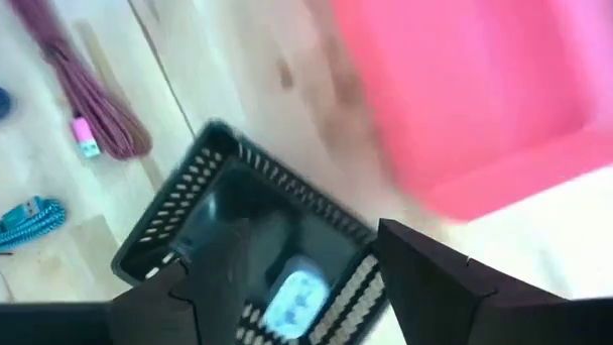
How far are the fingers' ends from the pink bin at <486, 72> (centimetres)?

I estimate 23.0 cm.

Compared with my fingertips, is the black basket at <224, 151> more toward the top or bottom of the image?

The black basket at <224, 151> is nearer the top of the image than the fingertips.

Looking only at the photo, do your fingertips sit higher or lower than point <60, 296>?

The fingertips are higher in the photo.

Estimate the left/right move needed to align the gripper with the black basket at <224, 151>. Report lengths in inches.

Best guess: 2.2 in left.

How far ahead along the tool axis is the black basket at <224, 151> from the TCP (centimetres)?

The black basket at <224, 151>: 12.6 cm.

